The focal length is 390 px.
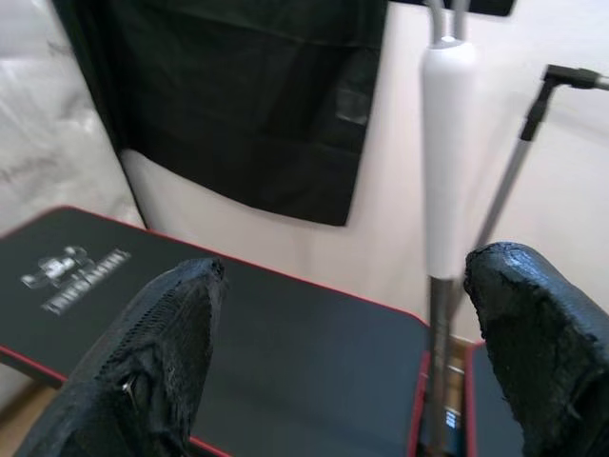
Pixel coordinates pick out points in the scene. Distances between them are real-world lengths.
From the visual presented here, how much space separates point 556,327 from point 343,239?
899 millimetres

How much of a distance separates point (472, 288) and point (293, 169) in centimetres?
77.7

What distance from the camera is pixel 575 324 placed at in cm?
6.6

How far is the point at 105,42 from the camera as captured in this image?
0.880 meters

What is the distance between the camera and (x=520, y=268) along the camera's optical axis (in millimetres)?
79

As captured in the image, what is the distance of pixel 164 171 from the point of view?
41.30 inches

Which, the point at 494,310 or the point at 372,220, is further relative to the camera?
the point at 372,220

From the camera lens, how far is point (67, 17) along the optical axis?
0.827m

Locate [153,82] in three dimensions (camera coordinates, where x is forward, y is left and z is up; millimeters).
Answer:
(892, 349, 326)

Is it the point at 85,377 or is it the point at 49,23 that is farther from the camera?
the point at 49,23

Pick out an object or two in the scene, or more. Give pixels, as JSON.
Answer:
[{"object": "broom", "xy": [445, 171]}]

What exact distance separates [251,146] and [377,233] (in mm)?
357

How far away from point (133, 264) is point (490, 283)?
599 mm

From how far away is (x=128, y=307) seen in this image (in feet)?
0.239

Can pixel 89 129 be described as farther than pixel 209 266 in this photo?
Yes

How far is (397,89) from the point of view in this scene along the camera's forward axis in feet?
2.430

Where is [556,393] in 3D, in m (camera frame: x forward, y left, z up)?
(0.069, -0.045, -0.030)

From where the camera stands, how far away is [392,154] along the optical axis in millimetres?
813
